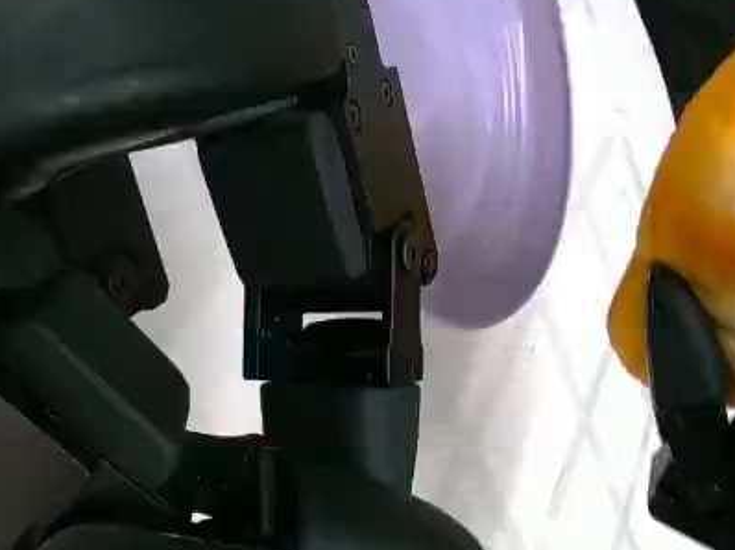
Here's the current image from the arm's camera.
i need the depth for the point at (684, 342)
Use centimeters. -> Roughly 17.1 cm.
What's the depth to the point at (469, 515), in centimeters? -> Estimated at 30.3 cm.
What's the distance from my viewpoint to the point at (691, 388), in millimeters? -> Roughly 175 mm.
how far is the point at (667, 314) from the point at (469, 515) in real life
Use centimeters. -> Roughly 16.2 cm.
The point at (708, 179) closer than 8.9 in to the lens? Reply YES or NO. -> YES
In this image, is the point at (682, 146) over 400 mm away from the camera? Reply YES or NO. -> NO
